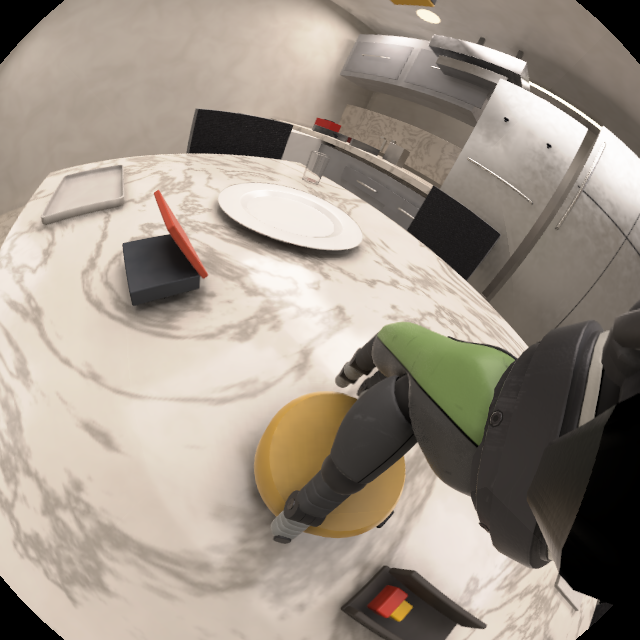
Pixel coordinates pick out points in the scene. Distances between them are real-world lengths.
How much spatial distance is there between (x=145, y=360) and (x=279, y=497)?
0.546 ft

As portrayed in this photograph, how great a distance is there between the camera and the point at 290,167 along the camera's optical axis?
862 millimetres

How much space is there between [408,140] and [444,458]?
3.517 meters

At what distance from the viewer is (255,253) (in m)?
0.354

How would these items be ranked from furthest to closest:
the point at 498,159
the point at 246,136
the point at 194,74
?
the point at 194,74 → the point at 498,159 → the point at 246,136

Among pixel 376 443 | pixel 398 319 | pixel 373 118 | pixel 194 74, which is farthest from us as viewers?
pixel 373 118

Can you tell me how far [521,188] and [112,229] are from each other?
6.817 ft

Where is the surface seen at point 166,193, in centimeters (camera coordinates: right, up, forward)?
(-32.4, 26.7, 40.2)

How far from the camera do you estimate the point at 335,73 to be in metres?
2.303

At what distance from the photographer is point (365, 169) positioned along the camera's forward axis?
1.923m

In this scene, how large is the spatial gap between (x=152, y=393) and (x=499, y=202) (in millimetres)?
2025

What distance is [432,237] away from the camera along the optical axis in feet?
4.251

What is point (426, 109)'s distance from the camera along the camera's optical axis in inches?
96.94

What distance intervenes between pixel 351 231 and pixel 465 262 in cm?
102.3

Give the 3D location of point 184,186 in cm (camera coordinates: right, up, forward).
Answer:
(-31.0, 30.6, 44.9)

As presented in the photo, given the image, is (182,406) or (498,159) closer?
(182,406)

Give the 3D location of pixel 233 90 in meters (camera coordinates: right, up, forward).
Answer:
(-1.024, 2.717, 1.890)

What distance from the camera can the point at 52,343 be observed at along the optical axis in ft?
0.460

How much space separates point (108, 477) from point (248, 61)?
3.555 m

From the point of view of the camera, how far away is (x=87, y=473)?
9.8cm

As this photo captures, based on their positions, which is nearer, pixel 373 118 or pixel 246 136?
pixel 246 136

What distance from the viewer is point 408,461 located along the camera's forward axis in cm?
20.8

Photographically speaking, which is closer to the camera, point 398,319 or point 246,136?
point 398,319
